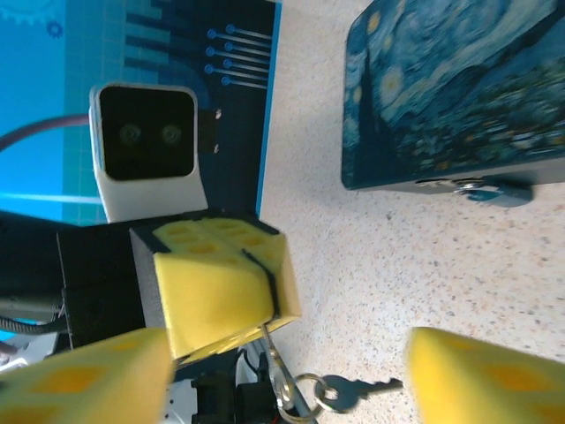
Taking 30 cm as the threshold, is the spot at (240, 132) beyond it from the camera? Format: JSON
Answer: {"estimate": true}
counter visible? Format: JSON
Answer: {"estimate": true}
